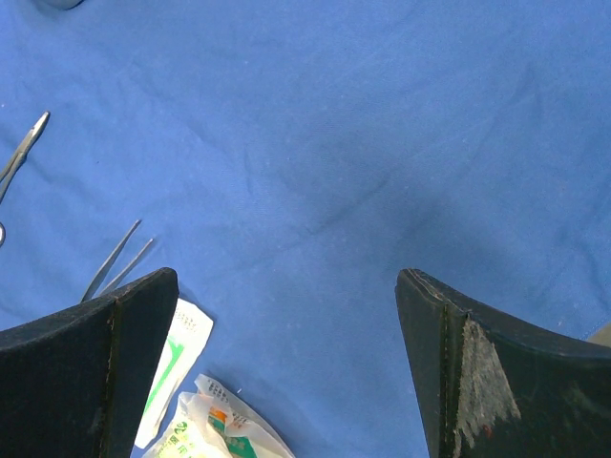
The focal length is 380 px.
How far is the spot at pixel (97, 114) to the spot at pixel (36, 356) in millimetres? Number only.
282

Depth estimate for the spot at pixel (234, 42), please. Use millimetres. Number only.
261

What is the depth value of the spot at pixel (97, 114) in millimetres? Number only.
297

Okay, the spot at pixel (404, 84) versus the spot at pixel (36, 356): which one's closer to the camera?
spot at pixel (36, 356)

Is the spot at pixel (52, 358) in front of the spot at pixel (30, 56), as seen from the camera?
yep

